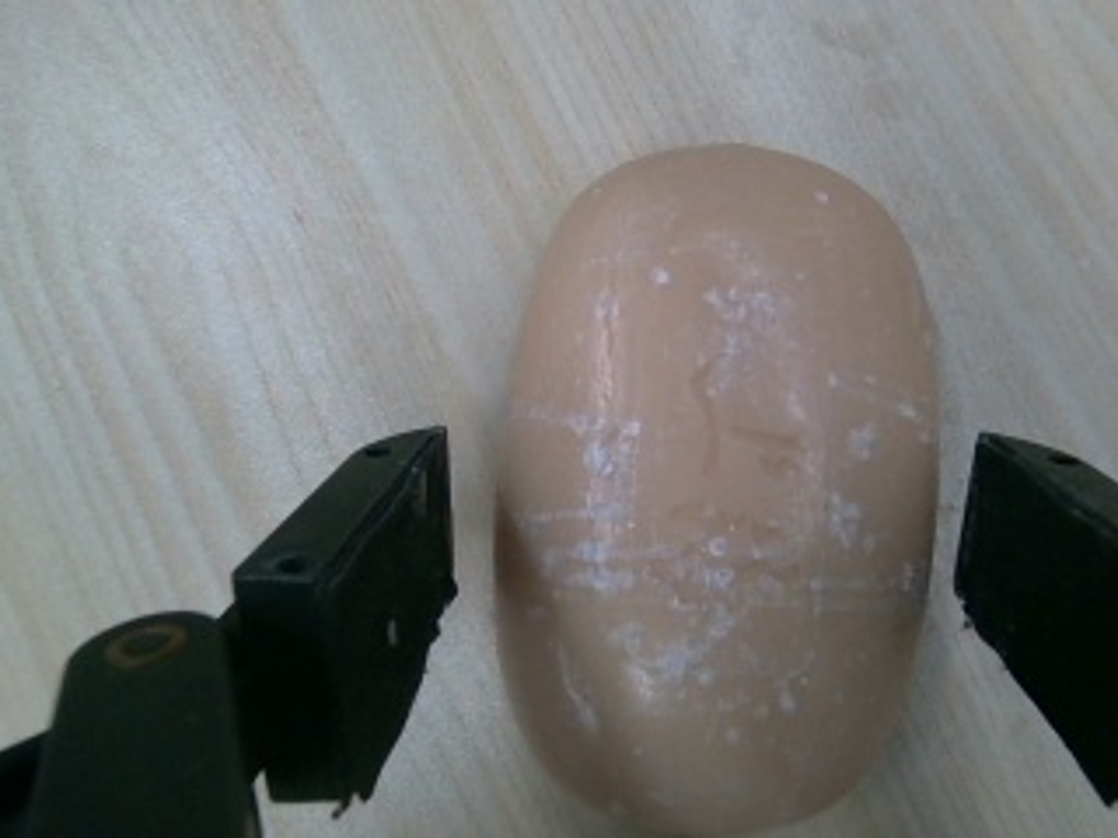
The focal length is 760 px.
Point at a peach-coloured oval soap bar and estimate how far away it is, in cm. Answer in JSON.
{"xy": [717, 476], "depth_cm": 9.2}
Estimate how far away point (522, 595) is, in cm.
9.7
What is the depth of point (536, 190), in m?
0.12
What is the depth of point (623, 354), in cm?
9.4
